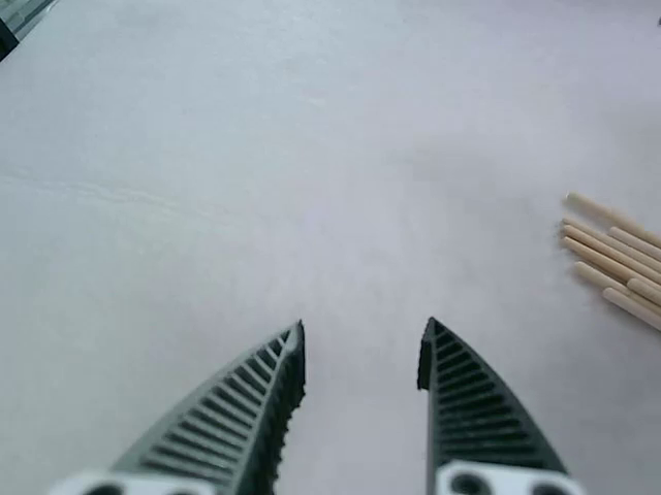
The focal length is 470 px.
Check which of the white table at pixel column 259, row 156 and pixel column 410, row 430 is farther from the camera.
the white table at pixel column 259, row 156
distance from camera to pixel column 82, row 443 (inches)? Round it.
roughly 8in
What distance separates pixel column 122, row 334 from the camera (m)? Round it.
roughly 0.22m
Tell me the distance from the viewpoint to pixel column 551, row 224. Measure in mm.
roughly 221mm
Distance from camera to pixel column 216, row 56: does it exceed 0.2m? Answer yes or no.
yes
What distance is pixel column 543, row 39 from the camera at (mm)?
roughly 274mm
